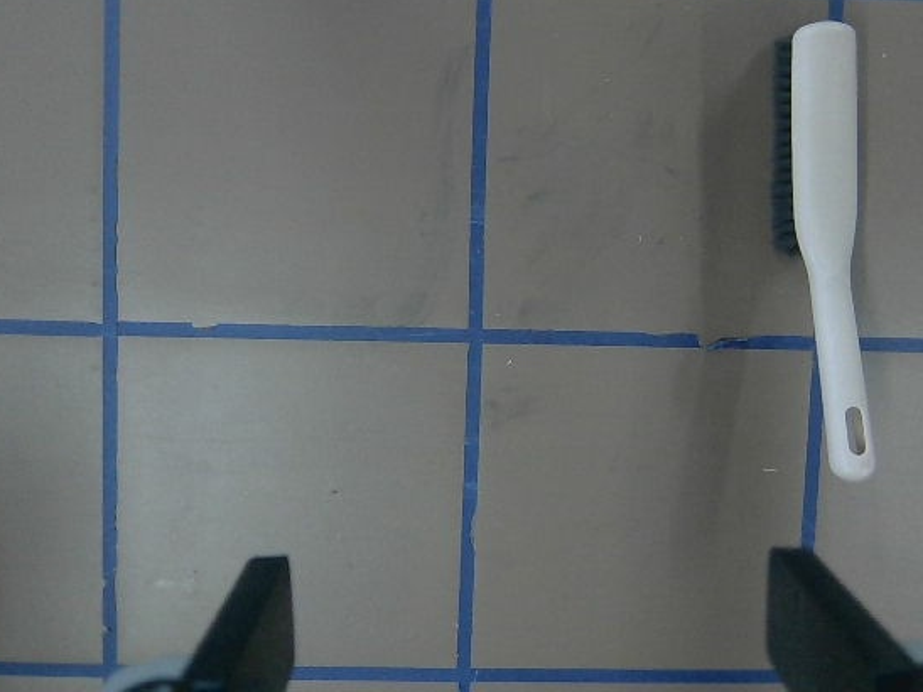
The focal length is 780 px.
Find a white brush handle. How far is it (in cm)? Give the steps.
Pixel: (825, 46)
Opposite edges: (820, 22), (841, 476)
Size in pixels = sqrt((841 - 820)**2 + (476 - 22)**2) = 454 px
Physical size ~ 28.0 cm
Distance = focal length * physical size / size in pixels = 780 * 28.0 / 454 = 48.1 cm
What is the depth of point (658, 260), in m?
0.535
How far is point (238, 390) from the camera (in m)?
0.532
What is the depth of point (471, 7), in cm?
52.0
